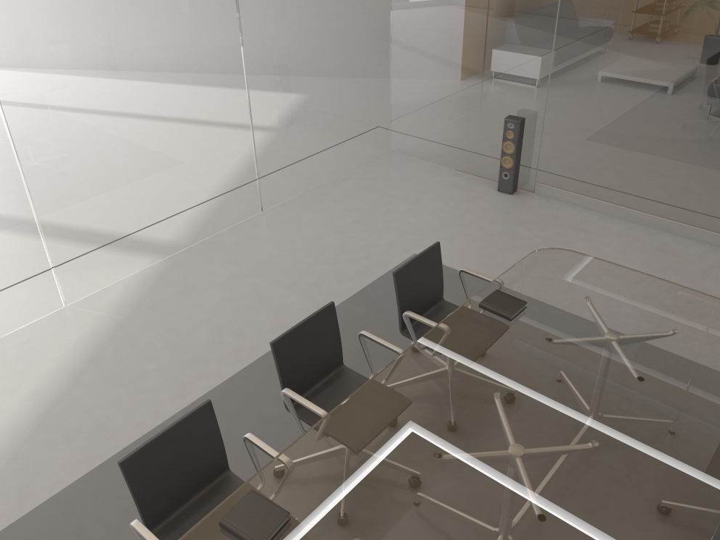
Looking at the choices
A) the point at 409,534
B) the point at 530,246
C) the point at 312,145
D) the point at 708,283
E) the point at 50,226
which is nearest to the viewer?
the point at 409,534

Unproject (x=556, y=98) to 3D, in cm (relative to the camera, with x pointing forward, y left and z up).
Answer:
(544, -167, 146)

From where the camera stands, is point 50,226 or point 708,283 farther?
point 708,283

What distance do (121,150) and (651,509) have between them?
3912mm

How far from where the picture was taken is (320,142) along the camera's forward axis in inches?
239

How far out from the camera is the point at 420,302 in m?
3.62

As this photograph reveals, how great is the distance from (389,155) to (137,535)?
5.14m

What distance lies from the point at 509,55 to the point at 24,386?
4.53 meters

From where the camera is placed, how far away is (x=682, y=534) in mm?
2123

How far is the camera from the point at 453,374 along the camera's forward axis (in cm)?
281

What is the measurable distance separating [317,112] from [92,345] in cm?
291

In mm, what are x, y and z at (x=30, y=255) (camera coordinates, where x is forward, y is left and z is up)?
(4270, 2192, 94)

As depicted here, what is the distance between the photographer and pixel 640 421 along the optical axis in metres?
2.55

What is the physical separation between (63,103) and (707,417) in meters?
3.98

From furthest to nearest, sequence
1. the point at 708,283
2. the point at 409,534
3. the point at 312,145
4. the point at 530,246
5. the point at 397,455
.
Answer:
the point at 312,145 > the point at 530,246 > the point at 708,283 > the point at 397,455 > the point at 409,534

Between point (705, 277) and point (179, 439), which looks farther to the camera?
point (705, 277)

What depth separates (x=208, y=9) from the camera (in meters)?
4.67

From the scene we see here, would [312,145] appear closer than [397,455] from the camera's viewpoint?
No

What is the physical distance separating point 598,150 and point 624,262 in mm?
1054

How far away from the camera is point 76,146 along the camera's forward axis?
4258mm

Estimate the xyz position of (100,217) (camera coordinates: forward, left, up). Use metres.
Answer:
(4.57, 1.85, 0.37)

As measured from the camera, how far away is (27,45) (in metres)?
3.82

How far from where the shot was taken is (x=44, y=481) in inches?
129
